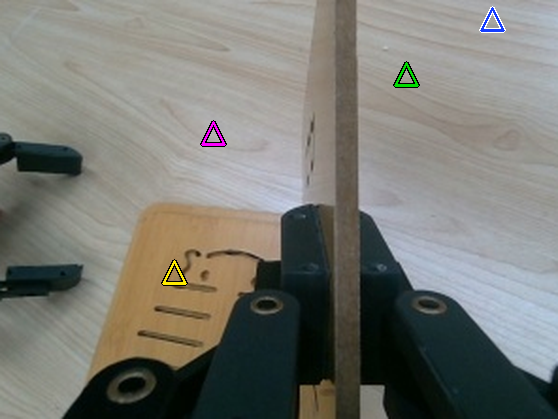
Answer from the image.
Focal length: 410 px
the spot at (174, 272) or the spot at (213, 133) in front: The spot at (174, 272).
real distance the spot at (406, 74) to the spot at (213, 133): 132 millimetres.
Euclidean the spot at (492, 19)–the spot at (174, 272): 252 millimetres.
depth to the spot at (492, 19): 256 millimetres.
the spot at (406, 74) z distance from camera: 258 millimetres.
